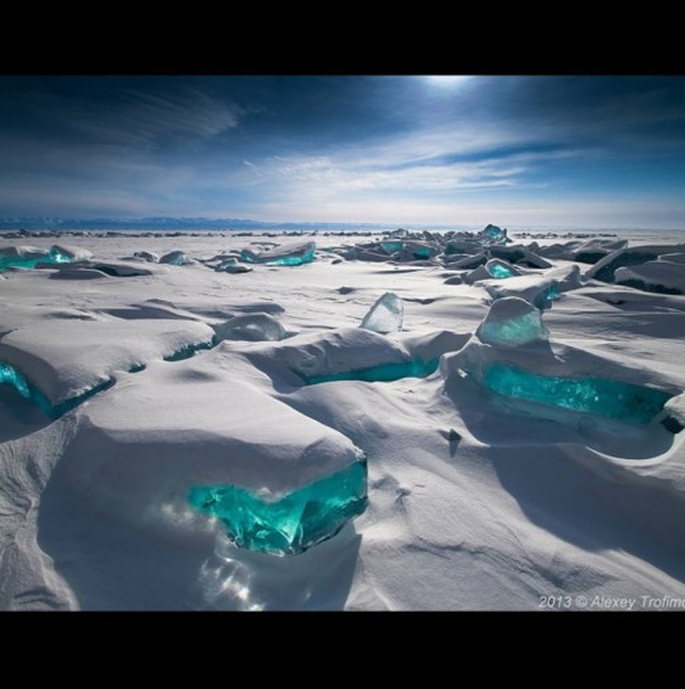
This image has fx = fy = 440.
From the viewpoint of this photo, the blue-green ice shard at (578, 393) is 7.6 feet away.
